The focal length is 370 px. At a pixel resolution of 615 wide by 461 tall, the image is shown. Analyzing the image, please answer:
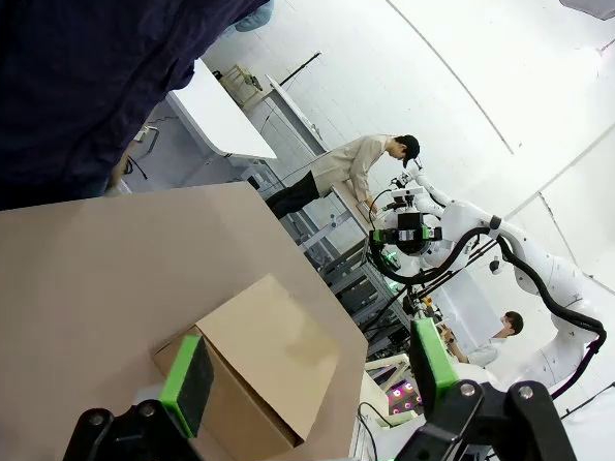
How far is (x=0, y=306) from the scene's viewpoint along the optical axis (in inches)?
10.35

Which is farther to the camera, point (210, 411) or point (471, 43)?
point (471, 43)

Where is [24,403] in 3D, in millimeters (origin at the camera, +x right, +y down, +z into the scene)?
(-242, 149, 231)

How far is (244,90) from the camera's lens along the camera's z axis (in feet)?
12.87

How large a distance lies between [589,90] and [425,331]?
454.6 cm

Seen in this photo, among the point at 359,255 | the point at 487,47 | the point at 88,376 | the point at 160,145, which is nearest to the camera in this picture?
the point at 88,376

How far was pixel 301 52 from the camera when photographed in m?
3.99

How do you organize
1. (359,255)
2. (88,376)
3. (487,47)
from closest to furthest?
(88,376) < (359,255) < (487,47)

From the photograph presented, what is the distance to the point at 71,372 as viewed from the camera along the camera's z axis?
0.970 feet

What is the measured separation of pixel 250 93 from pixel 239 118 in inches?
107.31

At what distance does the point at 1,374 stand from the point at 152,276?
10.78 inches

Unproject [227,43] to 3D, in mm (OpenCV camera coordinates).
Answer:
(-977, -2300, 4177)

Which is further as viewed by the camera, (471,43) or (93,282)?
(471,43)

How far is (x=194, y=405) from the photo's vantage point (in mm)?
120

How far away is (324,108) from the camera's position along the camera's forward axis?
4.03 m

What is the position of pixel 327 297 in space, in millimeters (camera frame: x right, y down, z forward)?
(54, 182, 1014)

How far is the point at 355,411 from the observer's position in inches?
28.67

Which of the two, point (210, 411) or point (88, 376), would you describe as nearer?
point (88, 376)

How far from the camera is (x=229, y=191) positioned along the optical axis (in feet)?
2.97

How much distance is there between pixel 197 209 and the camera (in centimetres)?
71.8

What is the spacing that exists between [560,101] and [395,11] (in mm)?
2110

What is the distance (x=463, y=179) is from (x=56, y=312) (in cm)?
405.4

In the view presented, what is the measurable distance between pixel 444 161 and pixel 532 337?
2049 millimetres
